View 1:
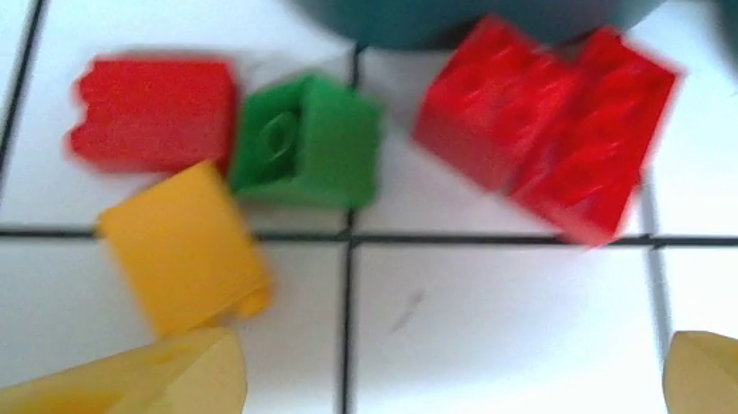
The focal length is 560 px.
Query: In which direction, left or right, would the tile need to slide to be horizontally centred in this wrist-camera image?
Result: Left.
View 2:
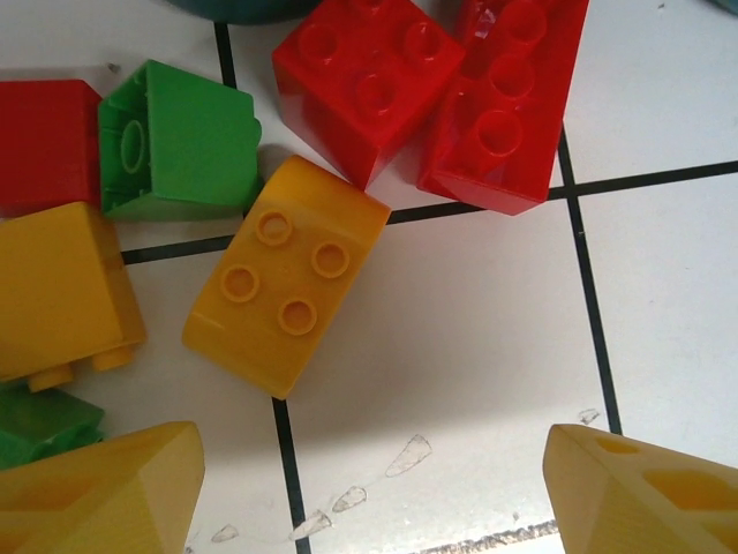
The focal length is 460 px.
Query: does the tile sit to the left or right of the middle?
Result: Right.
